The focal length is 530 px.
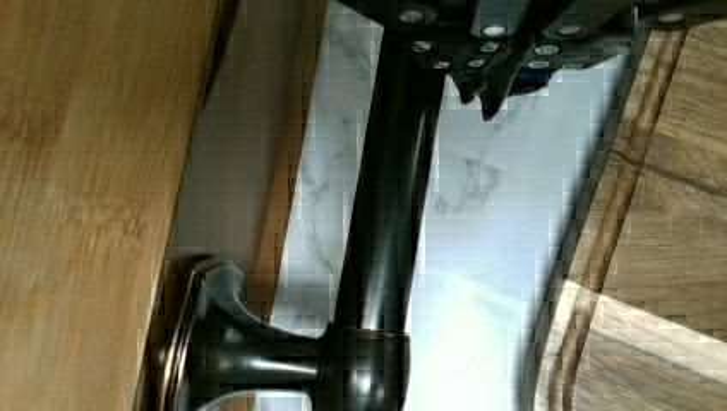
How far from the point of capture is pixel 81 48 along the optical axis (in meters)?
0.11

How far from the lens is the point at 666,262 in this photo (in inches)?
8.50

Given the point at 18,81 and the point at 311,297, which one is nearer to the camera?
the point at 18,81

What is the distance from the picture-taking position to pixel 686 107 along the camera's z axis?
0.22 metres

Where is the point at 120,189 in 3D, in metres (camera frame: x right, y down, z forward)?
(-0.052, -0.002, 0.110)

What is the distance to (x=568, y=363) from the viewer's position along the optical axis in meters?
0.21

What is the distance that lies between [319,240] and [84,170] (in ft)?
0.43

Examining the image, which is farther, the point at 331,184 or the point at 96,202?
the point at 331,184

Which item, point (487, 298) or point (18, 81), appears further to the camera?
point (487, 298)

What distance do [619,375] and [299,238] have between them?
14.2cm

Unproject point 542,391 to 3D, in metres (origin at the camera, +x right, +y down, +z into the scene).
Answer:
(0.070, 0.078, 0.217)

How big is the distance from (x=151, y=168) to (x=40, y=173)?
0.02 metres

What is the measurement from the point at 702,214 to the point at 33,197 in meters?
0.23

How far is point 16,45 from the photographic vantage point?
0.366 feet

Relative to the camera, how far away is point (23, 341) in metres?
0.11

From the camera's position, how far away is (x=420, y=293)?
231 mm

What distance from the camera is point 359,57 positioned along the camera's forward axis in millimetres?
241

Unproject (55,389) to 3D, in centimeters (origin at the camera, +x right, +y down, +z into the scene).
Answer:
(-6.4, 3.9, 10.8)

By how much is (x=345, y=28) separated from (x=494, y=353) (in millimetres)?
159

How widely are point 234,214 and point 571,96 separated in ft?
0.52

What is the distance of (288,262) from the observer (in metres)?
0.23
